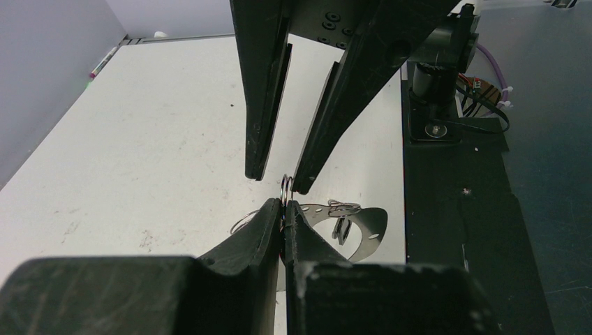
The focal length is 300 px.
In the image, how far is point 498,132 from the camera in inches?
16.71

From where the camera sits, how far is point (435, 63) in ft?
1.307

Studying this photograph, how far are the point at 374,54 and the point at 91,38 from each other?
2.950 ft

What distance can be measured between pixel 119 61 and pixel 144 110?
24.5 centimetres

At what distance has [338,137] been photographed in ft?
0.417

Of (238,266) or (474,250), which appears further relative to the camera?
(474,250)

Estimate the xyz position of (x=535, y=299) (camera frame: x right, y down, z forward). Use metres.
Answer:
(0.247, 0.130, 0.305)

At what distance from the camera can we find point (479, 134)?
43.1 cm

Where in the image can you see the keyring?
[285, 184]

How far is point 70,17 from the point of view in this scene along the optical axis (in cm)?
69.8

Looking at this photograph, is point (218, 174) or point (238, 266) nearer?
point (238, 266)

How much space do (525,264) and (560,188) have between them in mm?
120

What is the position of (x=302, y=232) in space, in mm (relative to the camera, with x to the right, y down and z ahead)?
(3, 20, 99)

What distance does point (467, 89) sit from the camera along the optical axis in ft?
1.593

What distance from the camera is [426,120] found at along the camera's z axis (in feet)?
1.503

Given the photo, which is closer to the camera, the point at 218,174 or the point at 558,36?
the point at 218,174

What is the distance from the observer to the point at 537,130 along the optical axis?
0.423m

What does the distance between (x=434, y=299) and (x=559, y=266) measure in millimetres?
405
